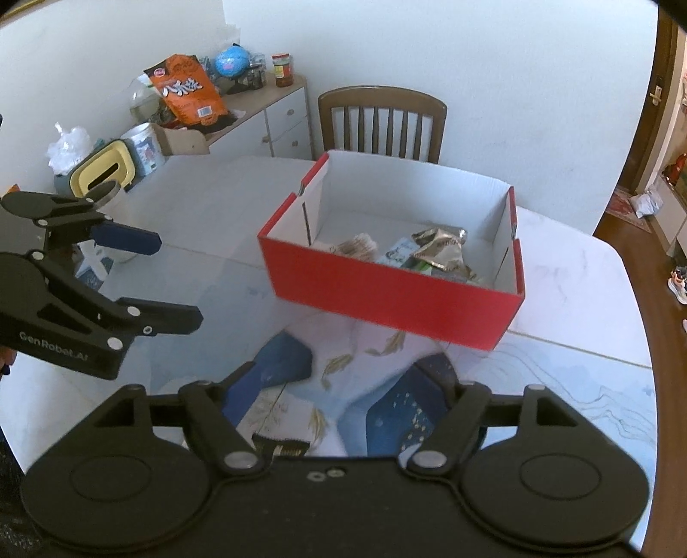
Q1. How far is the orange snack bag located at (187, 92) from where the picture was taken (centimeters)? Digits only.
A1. 64

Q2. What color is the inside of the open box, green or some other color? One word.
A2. White

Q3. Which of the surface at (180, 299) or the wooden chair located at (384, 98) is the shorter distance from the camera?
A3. surface at (180, 299)

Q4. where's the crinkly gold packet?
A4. inside the open red box

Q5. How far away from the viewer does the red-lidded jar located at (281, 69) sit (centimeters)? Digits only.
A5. 98

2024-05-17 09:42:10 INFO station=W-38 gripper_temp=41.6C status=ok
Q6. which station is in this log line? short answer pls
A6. Station W-38

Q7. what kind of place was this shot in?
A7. It looks like a dining area in a home, with a big pale table against a white wall.

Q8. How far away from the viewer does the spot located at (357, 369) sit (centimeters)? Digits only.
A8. 35

